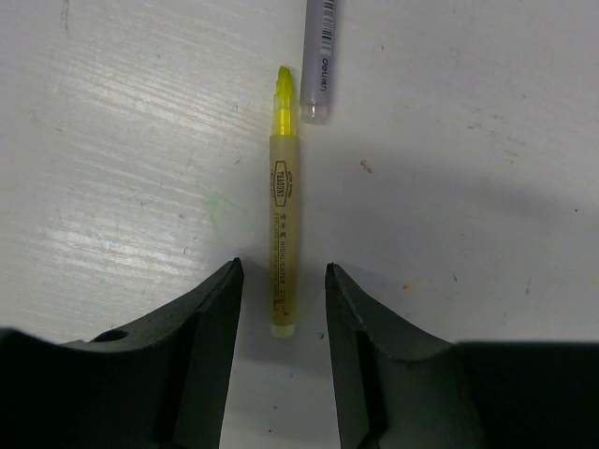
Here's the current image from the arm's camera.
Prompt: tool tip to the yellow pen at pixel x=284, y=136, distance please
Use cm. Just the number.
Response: 5.3

